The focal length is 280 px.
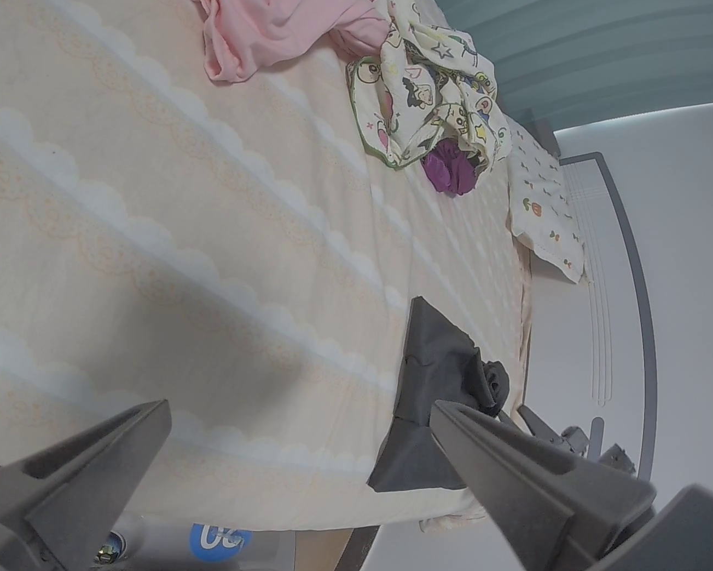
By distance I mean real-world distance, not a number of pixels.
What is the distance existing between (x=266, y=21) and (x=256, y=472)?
291 millimetres

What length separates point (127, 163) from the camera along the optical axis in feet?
0.331

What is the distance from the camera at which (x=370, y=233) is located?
255 mm

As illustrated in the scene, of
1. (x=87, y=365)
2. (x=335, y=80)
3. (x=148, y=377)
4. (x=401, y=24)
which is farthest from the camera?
(x=401, y=24)

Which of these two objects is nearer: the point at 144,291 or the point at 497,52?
the point at 144,291

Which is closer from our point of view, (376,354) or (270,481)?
(270,481)

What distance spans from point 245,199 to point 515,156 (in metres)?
1.108

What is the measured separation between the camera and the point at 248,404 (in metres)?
0.150

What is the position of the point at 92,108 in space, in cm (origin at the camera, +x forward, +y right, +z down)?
(8.3, -12.3, -8.6)

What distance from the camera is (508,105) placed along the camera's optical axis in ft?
4.618

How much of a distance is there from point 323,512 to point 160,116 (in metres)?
0.300

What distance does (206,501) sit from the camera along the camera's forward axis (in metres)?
0.123

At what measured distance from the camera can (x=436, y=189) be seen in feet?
1.287

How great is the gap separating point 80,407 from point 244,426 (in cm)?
8.9

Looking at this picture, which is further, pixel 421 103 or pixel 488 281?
pixel 488 281

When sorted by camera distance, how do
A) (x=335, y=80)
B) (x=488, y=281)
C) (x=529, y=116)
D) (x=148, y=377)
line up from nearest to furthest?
1. (x=148, y=377)
2. (x=335, y=80)
3. (x=488, y=281)
4. (x=529, y=116)

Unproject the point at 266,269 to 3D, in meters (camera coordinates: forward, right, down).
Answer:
(0.166, -0.054, -0.010)

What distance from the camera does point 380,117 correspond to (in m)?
0.278

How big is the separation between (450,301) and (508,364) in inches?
19.71

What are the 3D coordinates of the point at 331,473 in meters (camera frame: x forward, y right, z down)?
(0.202, -0.014, 0.148)

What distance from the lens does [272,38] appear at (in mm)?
148

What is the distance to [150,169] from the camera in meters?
0.110

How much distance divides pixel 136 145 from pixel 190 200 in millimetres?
41
